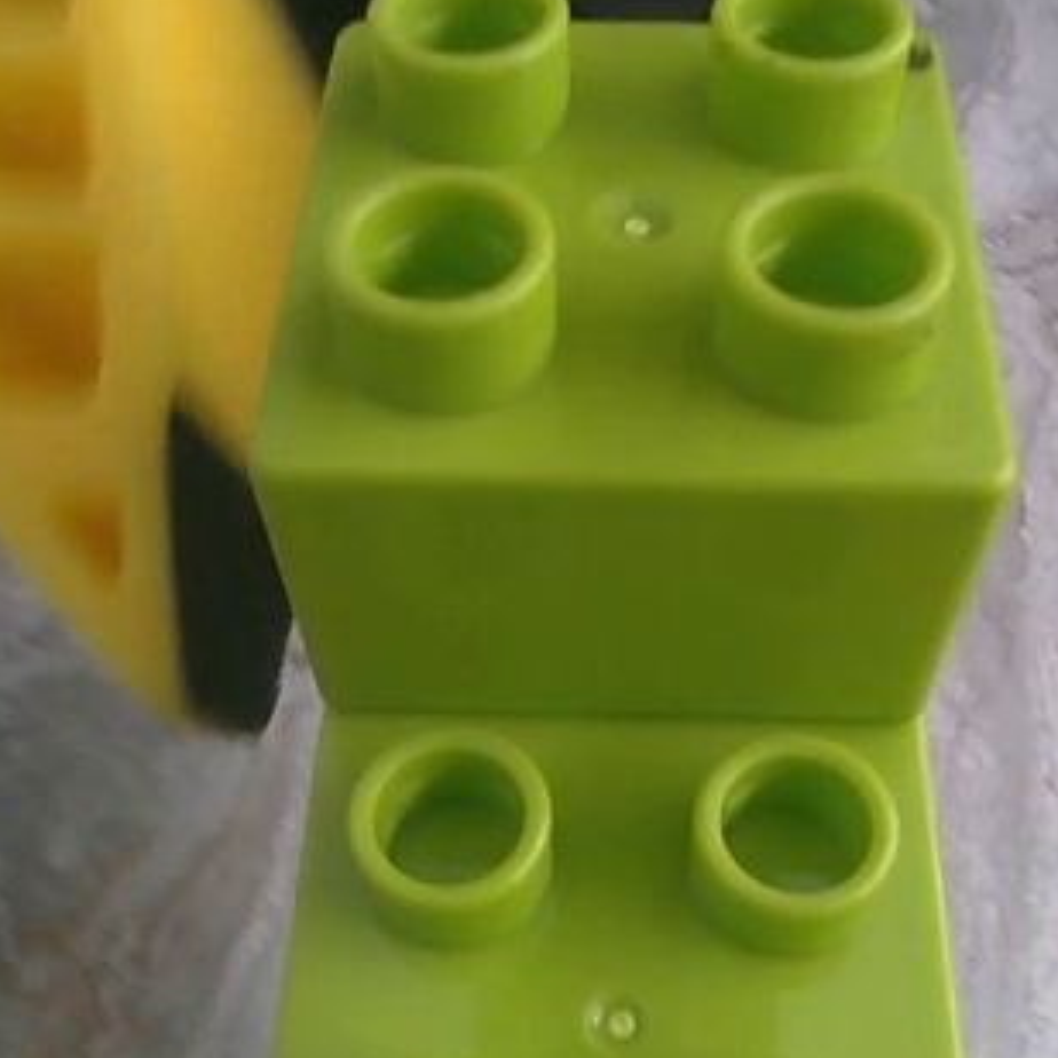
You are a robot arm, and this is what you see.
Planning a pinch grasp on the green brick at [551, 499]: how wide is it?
3.2 cm
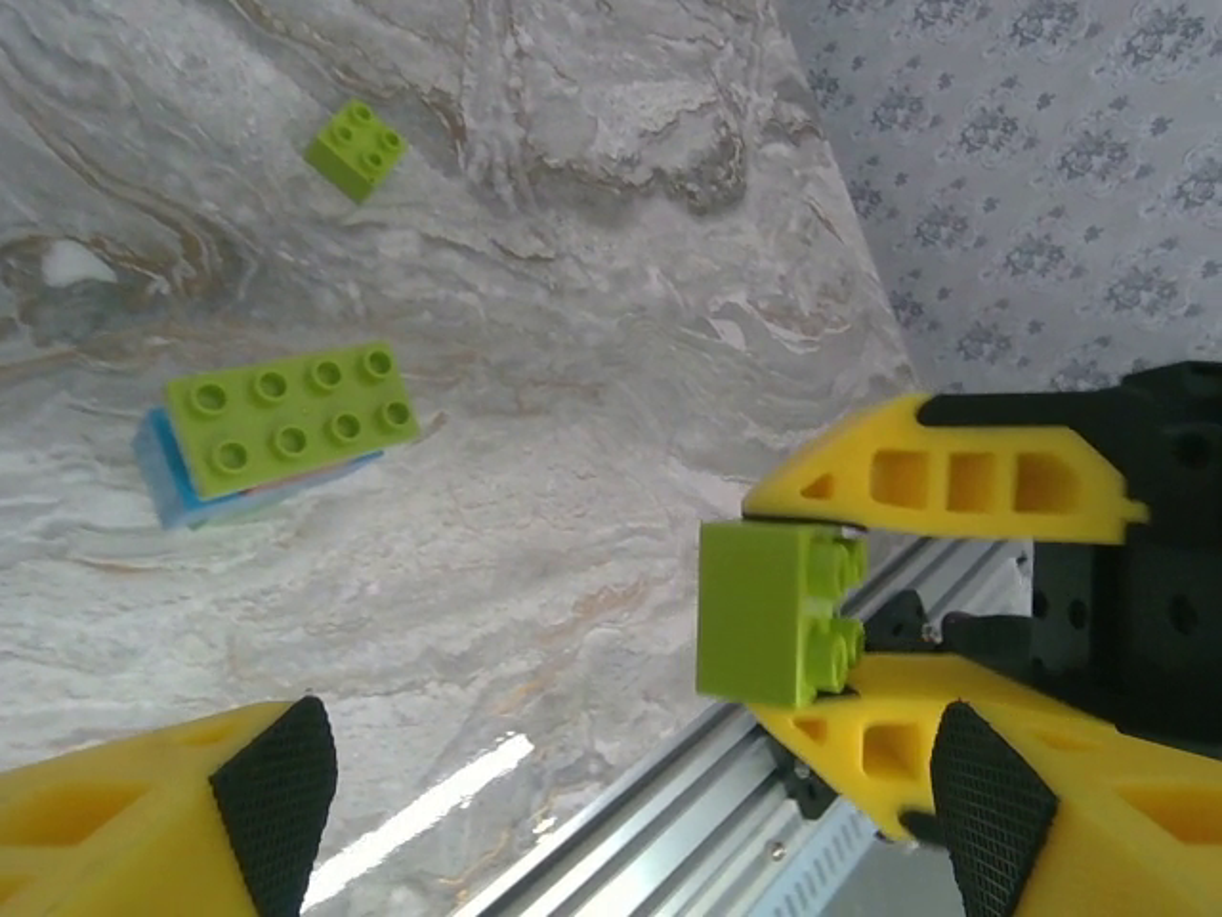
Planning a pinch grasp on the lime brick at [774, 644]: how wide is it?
2.6 cm
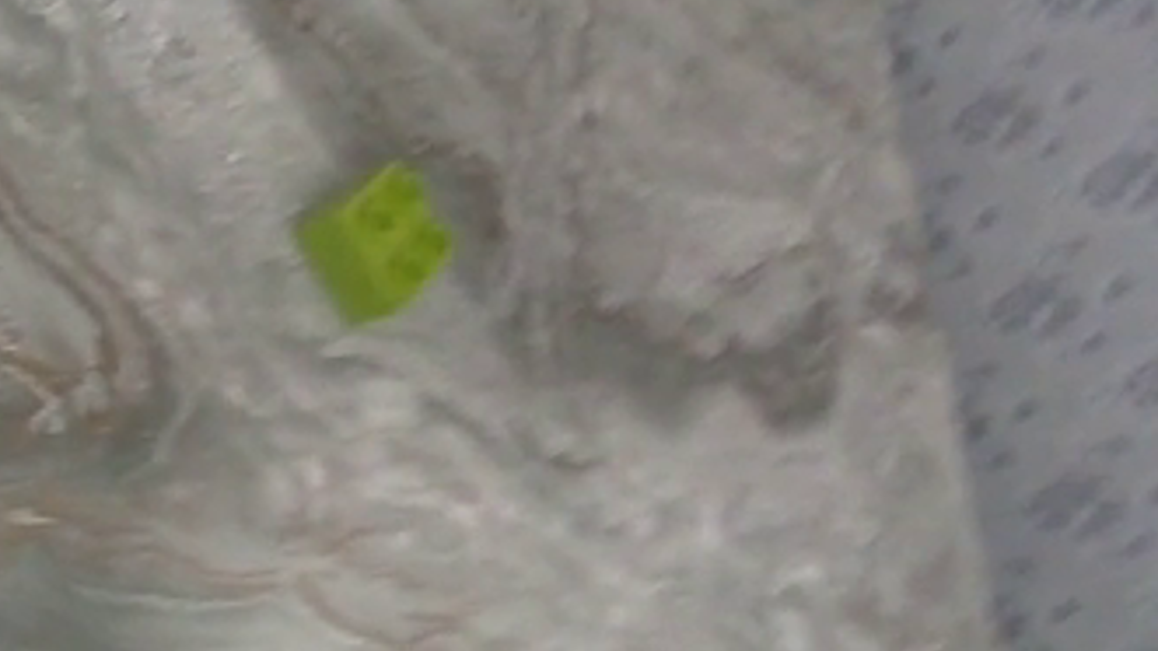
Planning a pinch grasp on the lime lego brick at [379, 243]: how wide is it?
3.6 cm
